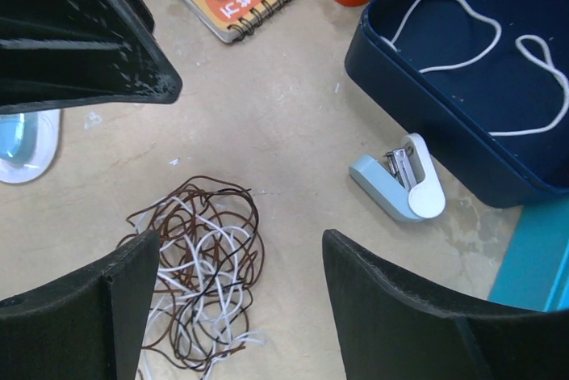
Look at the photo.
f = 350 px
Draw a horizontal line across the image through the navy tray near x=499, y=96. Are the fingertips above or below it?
Below.
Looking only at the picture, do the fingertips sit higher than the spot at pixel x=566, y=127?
No.
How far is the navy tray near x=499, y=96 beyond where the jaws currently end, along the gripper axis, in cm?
16.4 cm.
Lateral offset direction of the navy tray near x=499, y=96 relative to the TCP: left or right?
Right.
